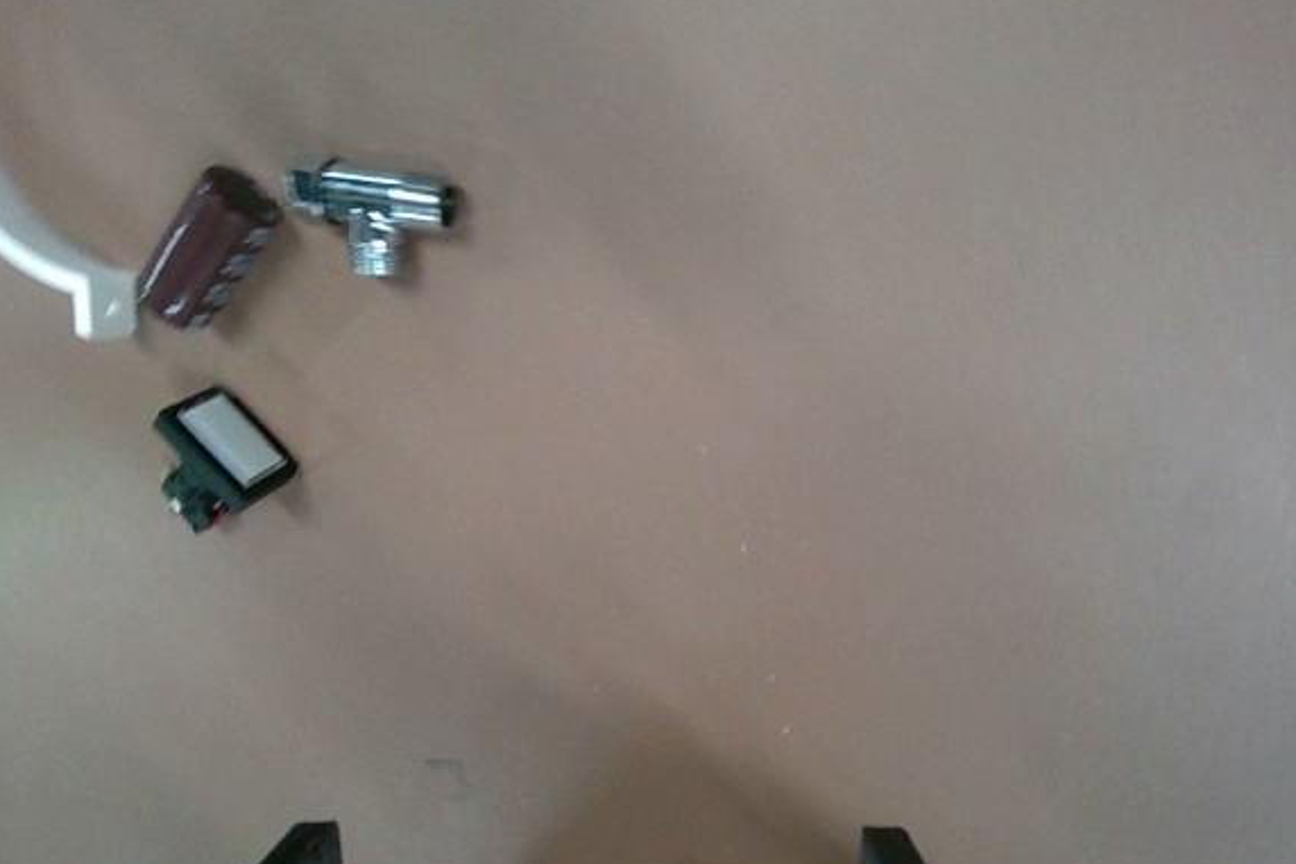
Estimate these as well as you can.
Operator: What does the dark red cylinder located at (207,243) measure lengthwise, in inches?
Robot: 2.6
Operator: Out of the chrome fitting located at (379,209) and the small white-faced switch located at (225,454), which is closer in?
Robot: chrome fitting
